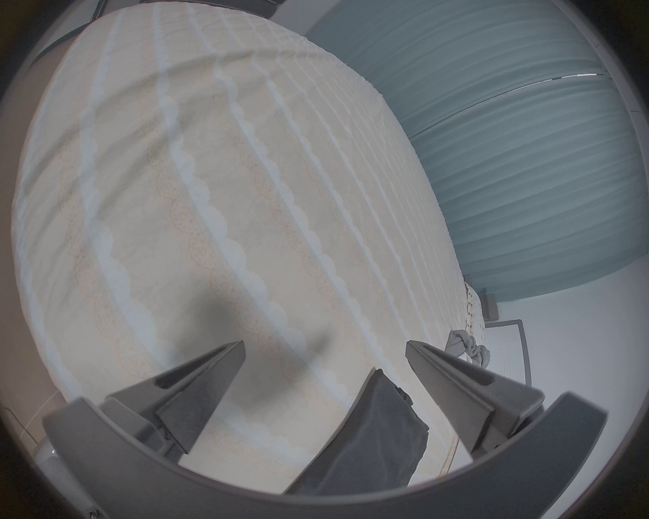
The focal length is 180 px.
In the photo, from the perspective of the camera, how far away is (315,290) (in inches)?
6.66

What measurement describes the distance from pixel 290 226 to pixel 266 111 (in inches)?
6.13

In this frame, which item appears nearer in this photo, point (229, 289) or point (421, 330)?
point (229, 289)

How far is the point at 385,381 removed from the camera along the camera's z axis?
19.3 centimetres

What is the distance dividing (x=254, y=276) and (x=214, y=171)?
0.094 meters

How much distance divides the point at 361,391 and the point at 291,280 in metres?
0.162

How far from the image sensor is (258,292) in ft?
0.427

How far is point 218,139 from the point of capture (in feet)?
0.414

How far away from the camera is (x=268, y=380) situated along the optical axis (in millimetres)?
117

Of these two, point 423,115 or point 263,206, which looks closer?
point 263,206

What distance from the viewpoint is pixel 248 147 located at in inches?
5.80

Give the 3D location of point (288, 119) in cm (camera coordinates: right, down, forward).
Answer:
(-4.8, -18.7, 19.3)

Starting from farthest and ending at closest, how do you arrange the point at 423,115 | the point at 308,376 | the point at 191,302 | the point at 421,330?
1. the point at 423,115
2. the point at 421,330
3. the point at 308,376
4. the point at 191,302

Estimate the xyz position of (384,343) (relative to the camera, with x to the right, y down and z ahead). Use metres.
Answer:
(0.087, 0.120, 0.230)

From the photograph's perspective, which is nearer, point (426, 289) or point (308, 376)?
point (308, 376)

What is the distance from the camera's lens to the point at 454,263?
941mm

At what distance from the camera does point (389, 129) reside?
59.1cm

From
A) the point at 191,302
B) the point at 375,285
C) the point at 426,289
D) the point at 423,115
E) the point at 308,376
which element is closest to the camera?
the point at 191,302

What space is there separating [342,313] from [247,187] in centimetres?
15.7

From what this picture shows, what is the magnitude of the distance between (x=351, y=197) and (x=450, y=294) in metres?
0.678

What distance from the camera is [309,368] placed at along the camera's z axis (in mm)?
144

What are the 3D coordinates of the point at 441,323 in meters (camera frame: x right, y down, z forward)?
(0.359, 0.195, 0.459)

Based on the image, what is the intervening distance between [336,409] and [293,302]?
0.127 m
